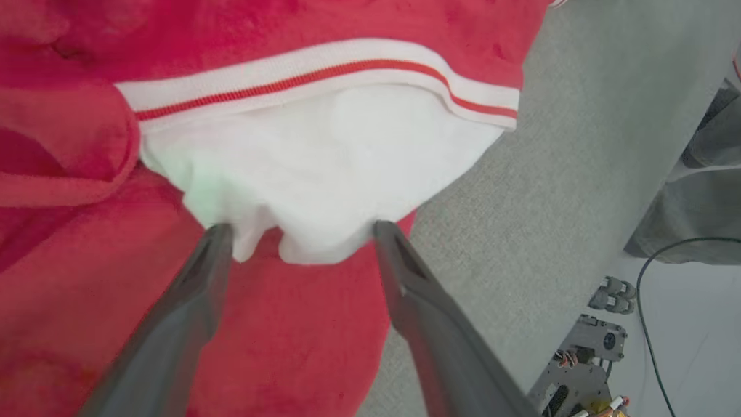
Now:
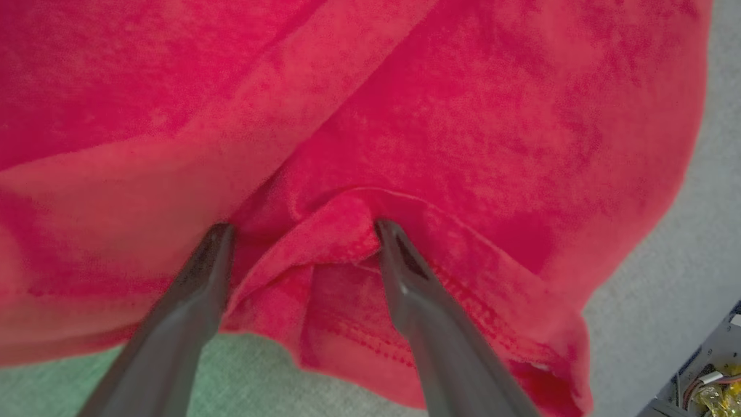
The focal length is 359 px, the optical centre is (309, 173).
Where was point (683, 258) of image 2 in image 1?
[405, 394]
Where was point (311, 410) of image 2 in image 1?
out of view
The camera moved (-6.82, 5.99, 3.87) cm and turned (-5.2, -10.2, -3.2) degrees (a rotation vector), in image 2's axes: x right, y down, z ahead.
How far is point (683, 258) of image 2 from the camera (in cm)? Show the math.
Match in image 1: (405, 394)
Lens distortion: too large to triangulate
Depth ≈ 12.4 cm
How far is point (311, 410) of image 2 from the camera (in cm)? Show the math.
Match in image 1: out of view, so can't triangulate
Depth ≈ 10.7 cm
